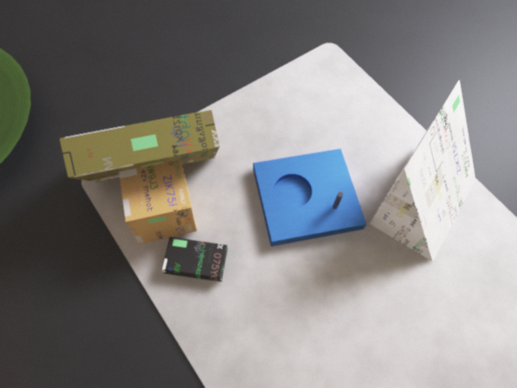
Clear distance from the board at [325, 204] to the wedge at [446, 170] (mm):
8
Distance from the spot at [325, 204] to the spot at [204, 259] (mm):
130
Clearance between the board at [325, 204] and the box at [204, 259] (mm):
42
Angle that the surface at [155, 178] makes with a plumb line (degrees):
90
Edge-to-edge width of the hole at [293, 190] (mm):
39
